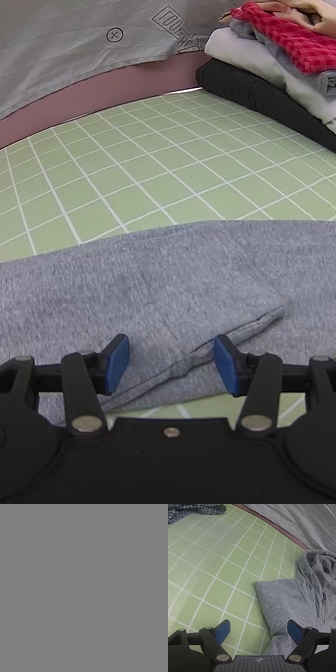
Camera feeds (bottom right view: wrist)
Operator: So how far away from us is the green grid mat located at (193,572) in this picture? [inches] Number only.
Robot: 7
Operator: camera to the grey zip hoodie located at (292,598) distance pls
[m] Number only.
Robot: 0.22
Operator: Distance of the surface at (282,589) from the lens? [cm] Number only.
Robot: 23
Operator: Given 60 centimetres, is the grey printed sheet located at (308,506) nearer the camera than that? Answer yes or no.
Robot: yes
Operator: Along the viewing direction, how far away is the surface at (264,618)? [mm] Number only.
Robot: 208
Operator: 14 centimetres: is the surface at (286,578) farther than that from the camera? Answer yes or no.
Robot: yes
